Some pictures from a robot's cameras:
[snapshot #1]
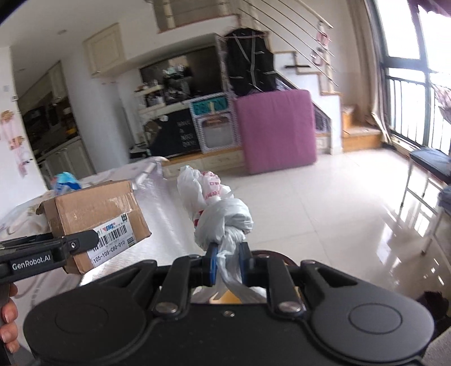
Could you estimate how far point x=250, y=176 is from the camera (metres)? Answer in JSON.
{"answer_m": 2.07}

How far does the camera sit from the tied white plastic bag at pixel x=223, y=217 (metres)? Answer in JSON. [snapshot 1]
{"answer_m": 0.13}

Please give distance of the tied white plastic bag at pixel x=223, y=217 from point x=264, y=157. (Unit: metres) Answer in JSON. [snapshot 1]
{"answer_m": 1.91}

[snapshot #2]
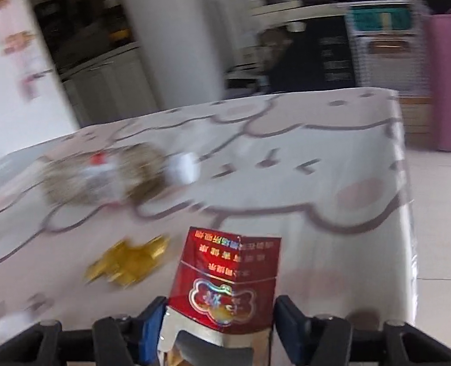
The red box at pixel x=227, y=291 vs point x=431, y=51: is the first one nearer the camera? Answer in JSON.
{"answer": true}

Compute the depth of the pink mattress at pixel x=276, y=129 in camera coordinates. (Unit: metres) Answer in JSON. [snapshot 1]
{"answer_m": 1.84}

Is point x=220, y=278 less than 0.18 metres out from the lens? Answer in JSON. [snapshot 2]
{"answer": true}

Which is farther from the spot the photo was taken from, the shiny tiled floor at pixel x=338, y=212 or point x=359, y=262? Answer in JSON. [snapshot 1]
{"answer": "shiny tiled floor at pixel x=338, y=212"}

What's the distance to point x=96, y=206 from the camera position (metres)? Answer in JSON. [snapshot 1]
{"answer_m": 0.20}

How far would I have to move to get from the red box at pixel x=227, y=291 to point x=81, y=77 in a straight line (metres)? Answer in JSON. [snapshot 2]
{"answer_m": 2.99}

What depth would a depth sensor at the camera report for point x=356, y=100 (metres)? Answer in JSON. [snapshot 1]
{"answer_m": 2.19}

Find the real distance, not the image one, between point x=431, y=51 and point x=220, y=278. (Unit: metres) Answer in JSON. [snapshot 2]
{"answer_m": 1.80}

